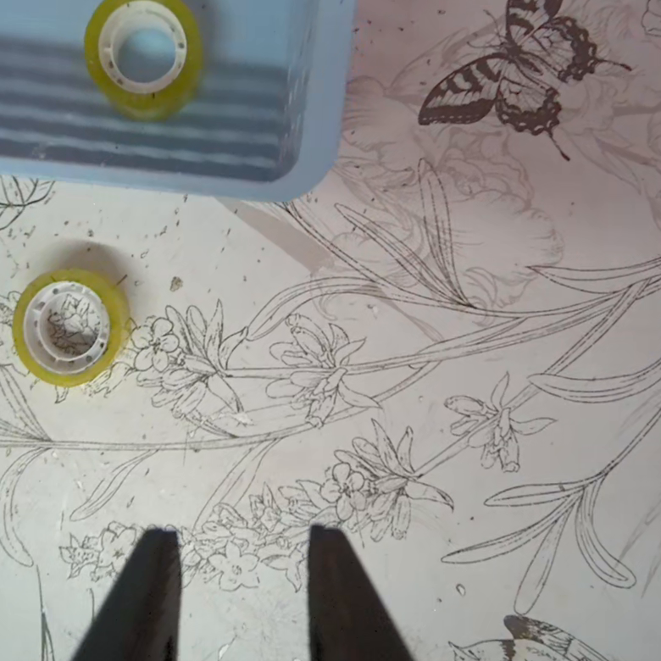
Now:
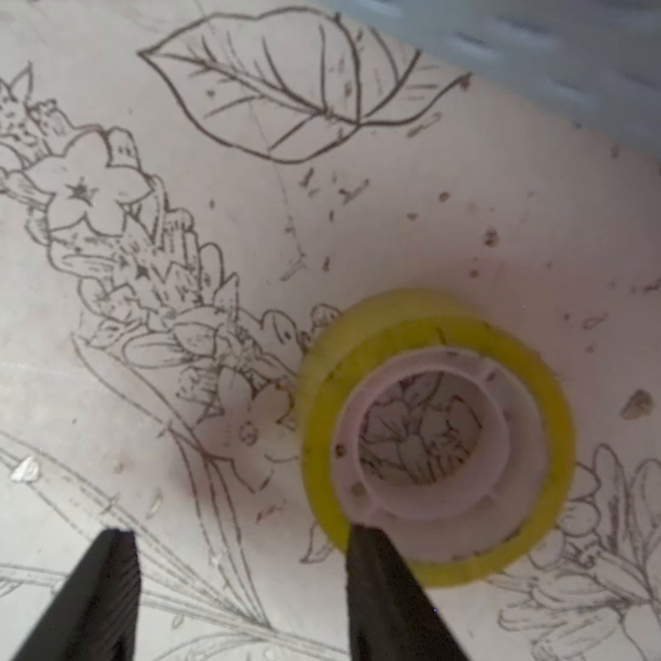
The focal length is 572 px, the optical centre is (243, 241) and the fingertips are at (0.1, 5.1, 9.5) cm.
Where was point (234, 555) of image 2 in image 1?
[25, 409]
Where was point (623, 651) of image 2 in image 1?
[213, 401]
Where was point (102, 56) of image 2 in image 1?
out of view
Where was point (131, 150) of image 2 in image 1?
out of view
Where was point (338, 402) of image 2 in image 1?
[22, 322]
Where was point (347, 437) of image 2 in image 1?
[37, 336]
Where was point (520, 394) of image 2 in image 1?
[90, 293]
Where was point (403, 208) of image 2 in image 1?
[52, 232]
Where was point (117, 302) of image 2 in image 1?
out of view
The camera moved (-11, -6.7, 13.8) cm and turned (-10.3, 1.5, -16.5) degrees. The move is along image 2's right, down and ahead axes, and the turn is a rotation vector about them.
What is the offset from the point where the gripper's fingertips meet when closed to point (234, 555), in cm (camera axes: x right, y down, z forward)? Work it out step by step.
In image 1: (25, 409)
Lens distortion: small
Corrected for the turn = (25, 409) rotated by (10.3, -1.5, 16.5) degrees = (-10, 235)
Shift in y = 235 − 555 = -320 px
Pixels from centre = 235 − 241 = -6 px
Depth = (focal length × move down − pixels from centre × move ahead) / shift = (572 × (-6.7) − (-6) × 13.8) / (-320) = (-3832.4 − (-82.8)) / (-320) = -3749.6 / (-320) = 11.7 cm
Right of the camera ≈ -0.2 cm
Down from the camera ≈ 6.0 cm
Offset = (right, down, depth) − fingertips = (-0.2, 6.0, 11.7) − (0.1, 5.1, 9.5) = (-0.3, 0.9, 2.2) cm
Is that point where the fingertips would close? no
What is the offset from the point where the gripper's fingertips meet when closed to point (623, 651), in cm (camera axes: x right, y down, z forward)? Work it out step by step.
In image 1: (213, 401)
Lens distortion: small
Corrected for the turn = (213, 401) rotated by (10.3, -1.5, 16.5) degrees = (171, 279)
Shift in x = 171 − 623 = -452 px
Pixels from centre = 171 − 243 = -72 px
Depth = (focal length × move right − pixels from centre × move ahead) / shift = (572 × (-11) − (-72) × 13.8) / (-452) = (-6292 − (-993.6)) / (-452) = -5298.4 / (-452) = 11.7 cm
Right of the camera ≈ 7.8 cm
Down from the camera ≈ 7.8 cm
Offset = (right, down, depth) − fingertips = (7.8, 7.8, 11.7) − (0.1, 5.1, 9.5) = (7.7, 2.7, 2.2) cm
Is that point where the fingertips would close? no
